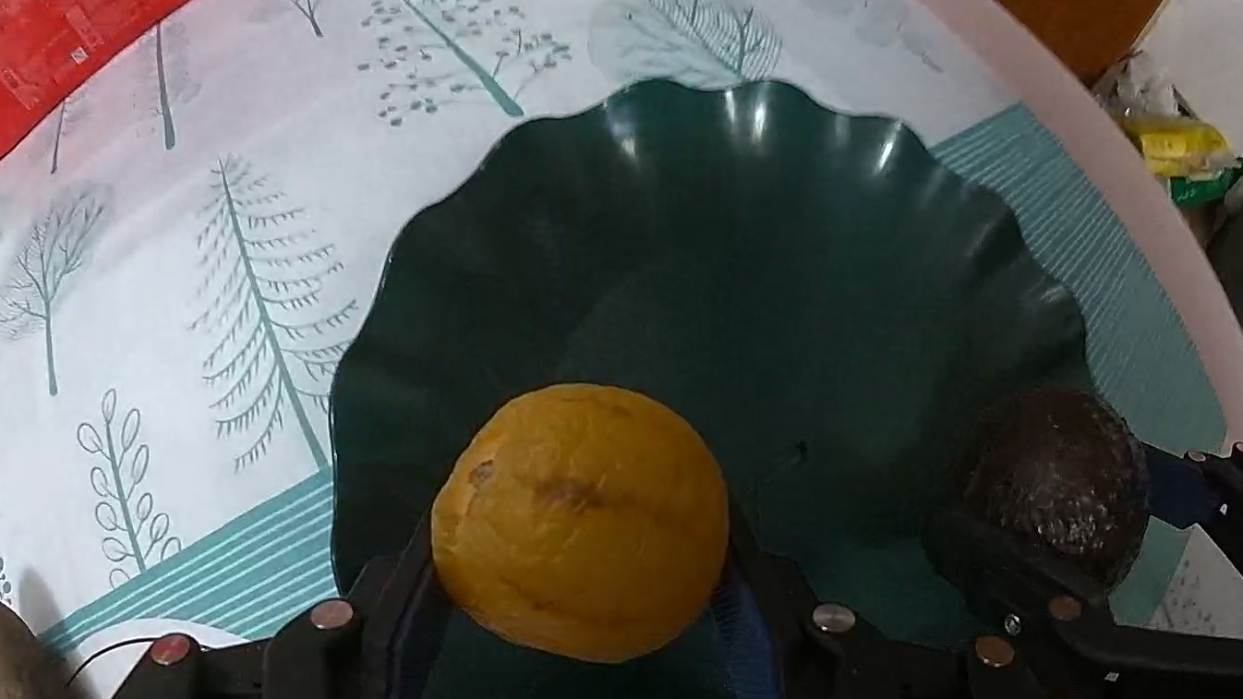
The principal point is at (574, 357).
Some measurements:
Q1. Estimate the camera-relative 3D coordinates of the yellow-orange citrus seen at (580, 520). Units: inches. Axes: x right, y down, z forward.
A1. (0.0, 0.9, 3.2)

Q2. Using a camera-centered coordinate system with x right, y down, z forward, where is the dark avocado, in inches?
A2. (4.2, 0.9, 3.5)

